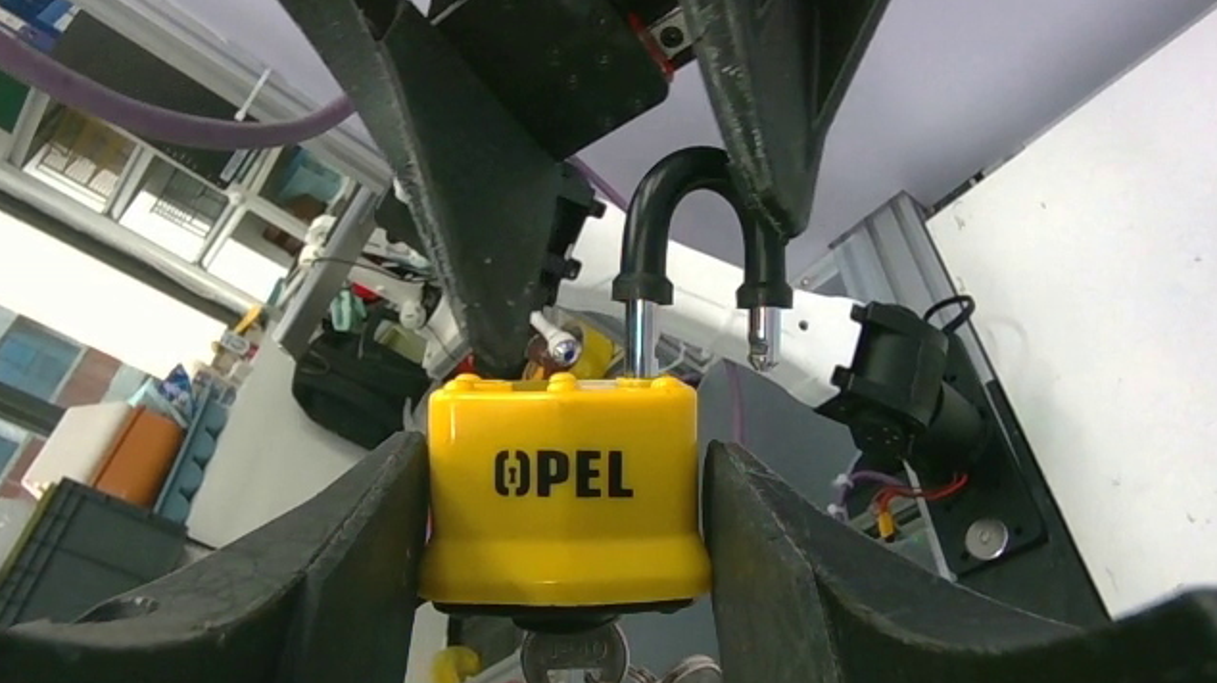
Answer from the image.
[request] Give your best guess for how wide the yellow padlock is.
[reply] 4.3 centimeters
